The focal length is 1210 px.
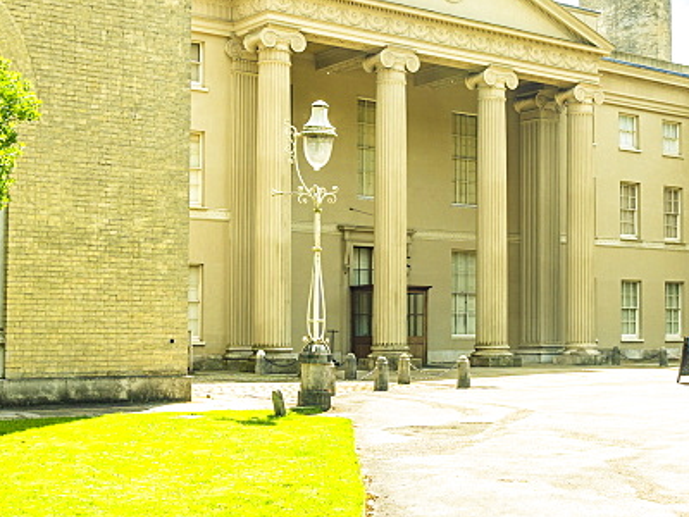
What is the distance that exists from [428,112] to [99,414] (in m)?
21.7

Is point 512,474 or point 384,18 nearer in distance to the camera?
point 512,474

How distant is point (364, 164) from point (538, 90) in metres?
6.60

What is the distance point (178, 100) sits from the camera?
18.9 metres

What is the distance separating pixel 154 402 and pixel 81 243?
8.70ft

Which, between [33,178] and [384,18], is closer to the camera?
[33,178]

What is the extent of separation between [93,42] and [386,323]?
48.4 feet

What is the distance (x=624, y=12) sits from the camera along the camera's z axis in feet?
144

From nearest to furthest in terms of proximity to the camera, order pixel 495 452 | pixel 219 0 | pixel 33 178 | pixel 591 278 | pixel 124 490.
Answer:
pixel 124 490 < pixel 495 452 < pixel 33 178 < pixel 219 0 < pixel 591 278

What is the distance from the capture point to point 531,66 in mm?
34835

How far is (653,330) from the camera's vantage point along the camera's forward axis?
40592 mm

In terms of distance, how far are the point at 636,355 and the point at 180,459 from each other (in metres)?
28.9

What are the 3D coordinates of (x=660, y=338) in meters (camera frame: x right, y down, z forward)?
(10.83, 2.76, 40.83)

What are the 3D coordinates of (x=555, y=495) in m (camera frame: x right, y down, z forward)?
(1.92, 2.14, 10.95)

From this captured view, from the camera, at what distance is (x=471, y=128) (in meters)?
37.3

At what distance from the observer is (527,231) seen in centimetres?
3799

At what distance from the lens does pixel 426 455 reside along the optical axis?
44.7 ft

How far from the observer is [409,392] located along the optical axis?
23552 millimetres

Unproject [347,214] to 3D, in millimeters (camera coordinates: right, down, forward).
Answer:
(100, -1241, 34069)

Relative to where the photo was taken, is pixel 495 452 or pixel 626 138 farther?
pixel 626 138

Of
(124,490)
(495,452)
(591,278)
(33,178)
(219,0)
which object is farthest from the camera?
(591,278)

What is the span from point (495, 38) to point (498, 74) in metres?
1.08

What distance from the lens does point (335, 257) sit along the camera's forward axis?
34225mm
